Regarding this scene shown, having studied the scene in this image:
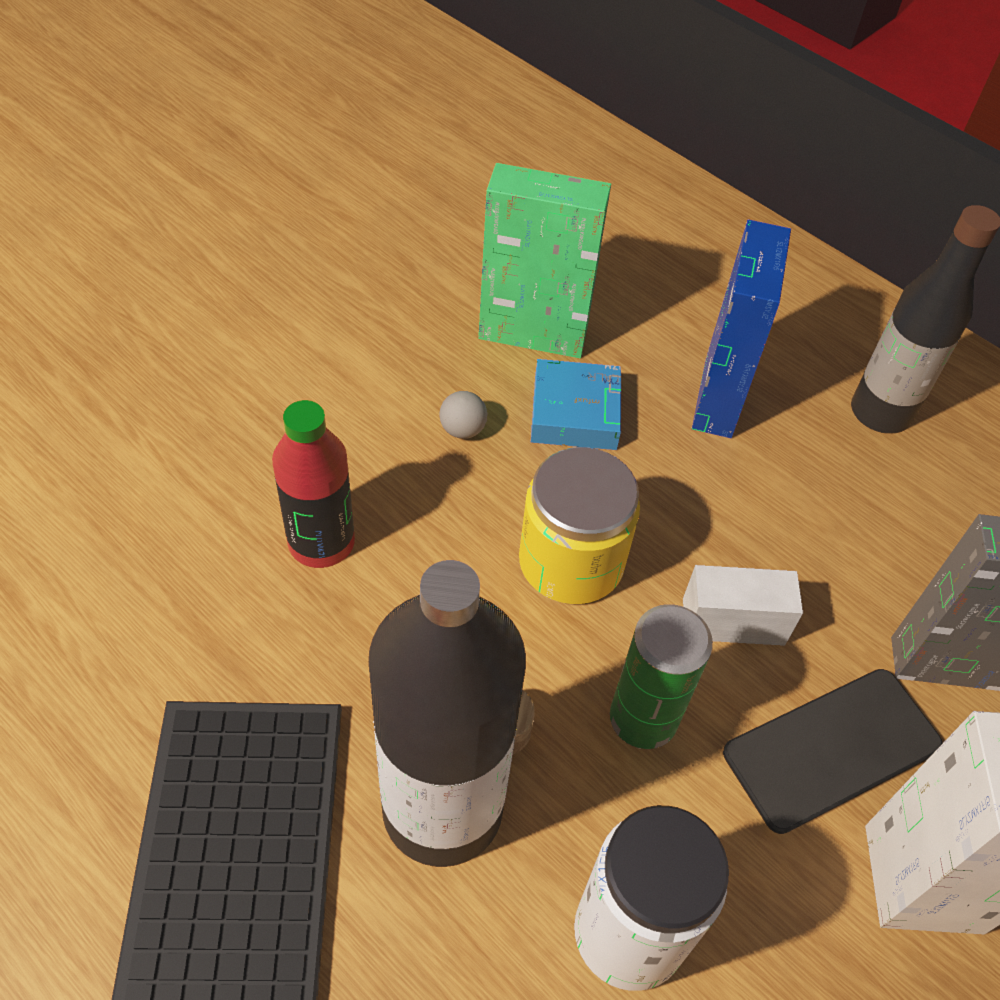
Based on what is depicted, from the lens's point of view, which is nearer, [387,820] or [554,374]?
[387,820]

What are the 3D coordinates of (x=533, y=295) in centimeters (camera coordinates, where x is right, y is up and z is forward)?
(3.1, 18.7, 101.8)

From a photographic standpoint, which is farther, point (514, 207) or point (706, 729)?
point (514, 207)

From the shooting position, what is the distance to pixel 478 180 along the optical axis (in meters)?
1.218

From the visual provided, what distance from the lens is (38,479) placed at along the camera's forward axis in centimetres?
95.7

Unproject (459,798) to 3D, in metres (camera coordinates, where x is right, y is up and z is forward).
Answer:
(-0.025, -0.182, 0.678)

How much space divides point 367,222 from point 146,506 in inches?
15.93

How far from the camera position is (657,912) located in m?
0.625

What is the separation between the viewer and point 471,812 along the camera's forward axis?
70.5 centimetres

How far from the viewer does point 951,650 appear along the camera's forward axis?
33.26 inches

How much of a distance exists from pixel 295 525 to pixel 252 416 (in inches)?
6.96

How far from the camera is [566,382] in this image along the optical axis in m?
1.017

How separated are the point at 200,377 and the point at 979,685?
0.724 m

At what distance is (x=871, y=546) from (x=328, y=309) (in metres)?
0.555

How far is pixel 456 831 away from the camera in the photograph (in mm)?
726

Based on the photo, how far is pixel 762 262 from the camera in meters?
0.909

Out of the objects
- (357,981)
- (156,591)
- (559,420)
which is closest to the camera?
(357,981)

